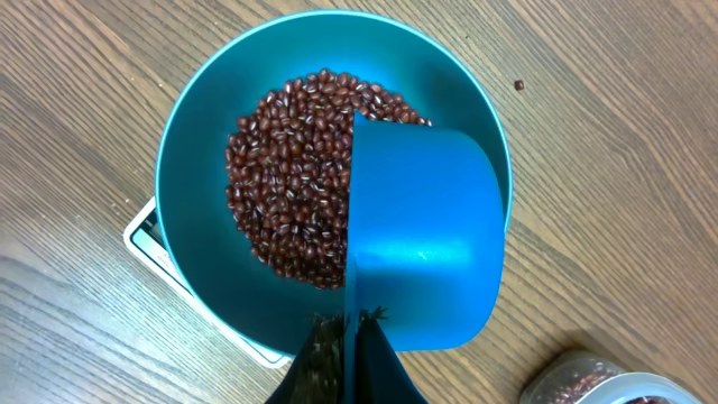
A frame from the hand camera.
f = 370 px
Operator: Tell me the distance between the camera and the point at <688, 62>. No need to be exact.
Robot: approx. 27 centimetres
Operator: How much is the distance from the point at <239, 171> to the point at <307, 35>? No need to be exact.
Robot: approx. 9 centimetres
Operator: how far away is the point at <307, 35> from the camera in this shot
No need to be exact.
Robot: approx. 17 centimetres
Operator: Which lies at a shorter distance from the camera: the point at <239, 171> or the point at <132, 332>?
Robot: the point at <239, 171>
